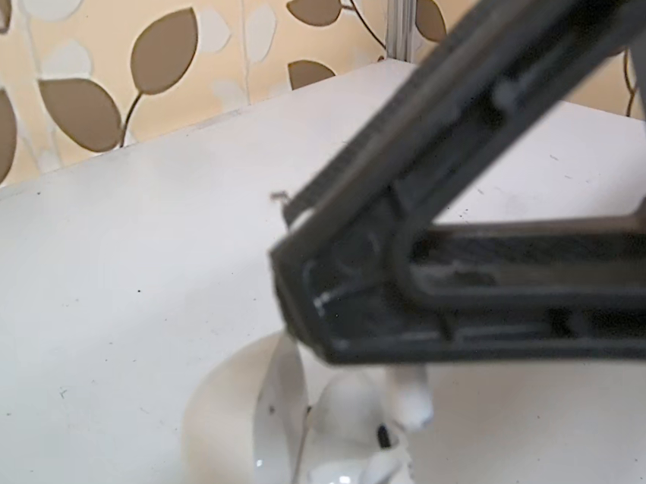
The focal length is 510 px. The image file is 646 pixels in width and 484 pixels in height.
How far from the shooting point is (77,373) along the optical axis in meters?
0.333

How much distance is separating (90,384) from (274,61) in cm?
55.1

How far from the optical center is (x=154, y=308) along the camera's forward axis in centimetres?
38.1

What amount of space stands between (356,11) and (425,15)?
0.134 meters

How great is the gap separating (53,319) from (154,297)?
2.71 inches

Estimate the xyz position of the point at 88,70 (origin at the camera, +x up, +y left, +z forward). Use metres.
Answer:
(0.183, 0.264, 0.593)

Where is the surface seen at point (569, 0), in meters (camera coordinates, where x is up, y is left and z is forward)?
(0.021, -0.023, 0.046)

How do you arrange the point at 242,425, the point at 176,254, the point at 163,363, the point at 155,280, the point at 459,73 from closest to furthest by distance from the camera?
the point at 459,73, the point at 242,425, the point at 163,363, the point at 155,280, the point at 176,254

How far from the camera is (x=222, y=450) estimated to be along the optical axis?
0.258ft

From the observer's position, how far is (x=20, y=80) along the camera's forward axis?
0.554 meters

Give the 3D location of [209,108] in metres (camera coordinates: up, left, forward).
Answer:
(0.174, 0.155, 0.716)

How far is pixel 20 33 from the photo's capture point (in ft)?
1.767

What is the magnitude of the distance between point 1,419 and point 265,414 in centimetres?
29.4

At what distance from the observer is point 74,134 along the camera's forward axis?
609mm

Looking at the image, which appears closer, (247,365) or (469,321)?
(469,321)

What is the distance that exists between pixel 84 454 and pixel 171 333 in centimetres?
9.0

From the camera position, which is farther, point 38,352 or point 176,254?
point 176,254

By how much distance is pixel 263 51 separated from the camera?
73.9 centimetres

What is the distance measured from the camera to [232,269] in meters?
0.411

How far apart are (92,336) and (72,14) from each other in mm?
371

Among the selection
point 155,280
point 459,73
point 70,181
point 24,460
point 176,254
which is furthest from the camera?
point 70,181

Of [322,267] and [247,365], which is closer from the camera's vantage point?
[322,267]

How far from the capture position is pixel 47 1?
0.544 m
